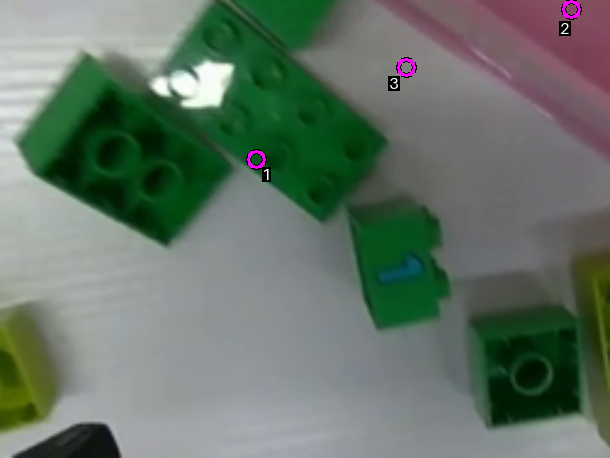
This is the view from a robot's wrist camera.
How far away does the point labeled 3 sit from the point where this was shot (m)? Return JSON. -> {"answer_m": 0.262}
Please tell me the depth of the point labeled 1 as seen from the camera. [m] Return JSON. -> {"answer_m": 0.254}
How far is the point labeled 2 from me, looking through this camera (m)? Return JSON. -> {"answer_m": 0.258}
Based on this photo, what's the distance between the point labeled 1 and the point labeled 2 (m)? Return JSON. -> {"answer_m": 0.102}
